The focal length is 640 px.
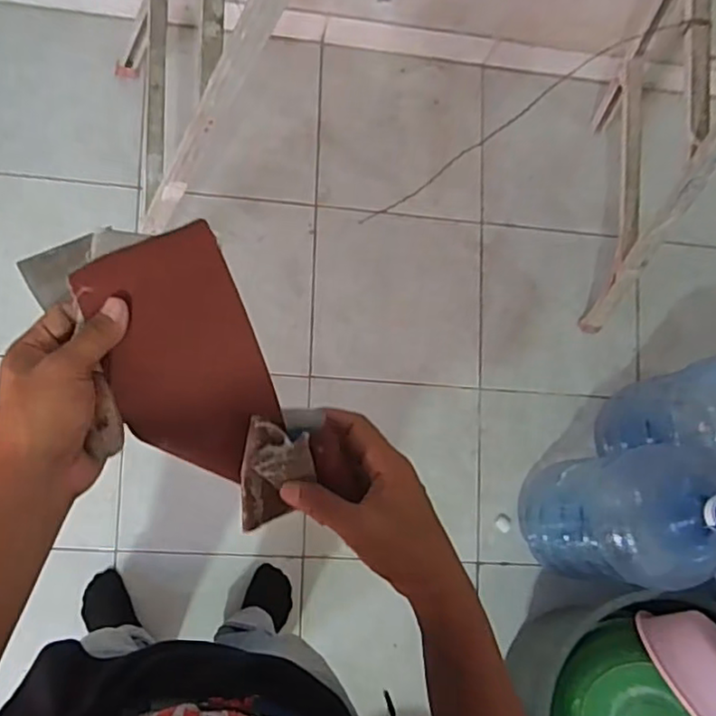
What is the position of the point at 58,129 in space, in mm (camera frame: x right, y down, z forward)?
(-688, -507, 1497)

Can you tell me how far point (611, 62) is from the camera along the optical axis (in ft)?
5.72

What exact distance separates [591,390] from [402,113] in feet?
2.66

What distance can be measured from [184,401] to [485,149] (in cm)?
146.0

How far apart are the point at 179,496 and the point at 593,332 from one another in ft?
3.48

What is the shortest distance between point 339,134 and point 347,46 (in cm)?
22.0

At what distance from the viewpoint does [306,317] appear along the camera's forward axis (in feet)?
4.98

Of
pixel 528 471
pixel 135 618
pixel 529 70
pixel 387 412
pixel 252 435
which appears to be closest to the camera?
pixel 252 435

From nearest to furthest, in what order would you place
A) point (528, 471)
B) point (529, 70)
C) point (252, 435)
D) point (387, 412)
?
point (252, 435), point (387, 412), point (528, 471), point (529, 70)

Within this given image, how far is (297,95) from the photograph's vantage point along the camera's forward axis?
1640 millimetres

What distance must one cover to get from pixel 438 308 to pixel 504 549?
58.1cm

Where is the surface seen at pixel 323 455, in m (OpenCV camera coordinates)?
(-0.025, 0.069, 0.436)

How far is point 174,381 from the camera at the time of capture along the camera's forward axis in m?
0.41

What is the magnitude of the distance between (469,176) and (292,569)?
1022 millimetres

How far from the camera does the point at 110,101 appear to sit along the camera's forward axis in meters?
1.52

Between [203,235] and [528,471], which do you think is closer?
[203,235]

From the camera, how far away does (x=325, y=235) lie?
5.176ft

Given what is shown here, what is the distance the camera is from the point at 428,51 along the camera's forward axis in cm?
173.2

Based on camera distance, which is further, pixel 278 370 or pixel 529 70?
pixel 529 70

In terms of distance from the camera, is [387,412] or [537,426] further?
[537,426]

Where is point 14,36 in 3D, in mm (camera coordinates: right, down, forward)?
(-776, -703, 1494)

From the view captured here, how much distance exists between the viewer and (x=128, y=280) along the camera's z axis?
0.41 meters

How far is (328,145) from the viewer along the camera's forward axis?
1.64 m
